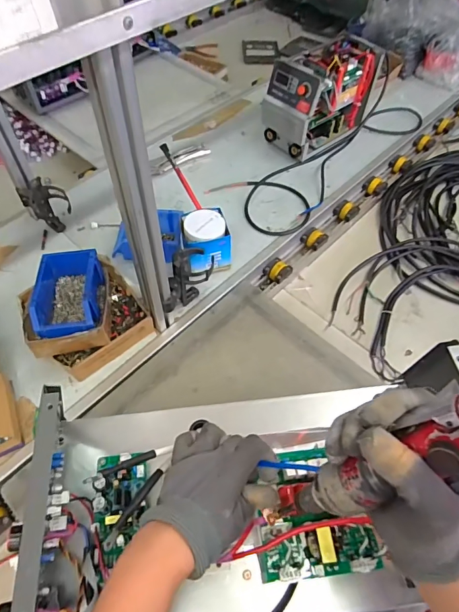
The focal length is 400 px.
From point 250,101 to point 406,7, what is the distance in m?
0.651

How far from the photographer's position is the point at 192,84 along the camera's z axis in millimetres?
1415

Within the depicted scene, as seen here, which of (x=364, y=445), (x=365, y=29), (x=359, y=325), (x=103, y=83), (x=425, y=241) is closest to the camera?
(x=364, y=445)

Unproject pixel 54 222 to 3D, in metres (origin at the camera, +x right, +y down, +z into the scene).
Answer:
(-0.422, -0.202, 0.967)

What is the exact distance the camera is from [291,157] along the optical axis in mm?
1154

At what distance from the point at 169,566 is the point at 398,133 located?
1.352 m

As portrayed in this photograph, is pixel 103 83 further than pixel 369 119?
No

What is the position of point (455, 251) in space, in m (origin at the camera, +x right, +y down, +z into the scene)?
(0.606, -0.147, 1.072)

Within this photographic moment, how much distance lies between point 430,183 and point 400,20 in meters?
0.675

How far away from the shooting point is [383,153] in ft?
3.919

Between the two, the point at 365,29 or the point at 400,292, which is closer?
the point at 400,292

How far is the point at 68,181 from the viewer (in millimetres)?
1185

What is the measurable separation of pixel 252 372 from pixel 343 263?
0.429 m

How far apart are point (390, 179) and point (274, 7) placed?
136.0 cm

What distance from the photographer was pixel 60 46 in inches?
13.30

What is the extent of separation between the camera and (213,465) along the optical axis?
0.357 meters

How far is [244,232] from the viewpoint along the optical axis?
98.2 cm

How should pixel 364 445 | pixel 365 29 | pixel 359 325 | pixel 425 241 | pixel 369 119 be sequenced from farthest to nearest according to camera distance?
1. pixel 365 29
2. pixel 369 119
3. pixel 425 241
4. pixel 359 325
5. pixel 364 445

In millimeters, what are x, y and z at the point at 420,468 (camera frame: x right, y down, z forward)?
(111, 95, 234)

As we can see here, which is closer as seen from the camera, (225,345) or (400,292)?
(225,345)

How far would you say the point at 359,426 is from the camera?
0.265 metres

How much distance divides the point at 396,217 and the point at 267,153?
0.413 m

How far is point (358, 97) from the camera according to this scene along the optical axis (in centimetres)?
116.2
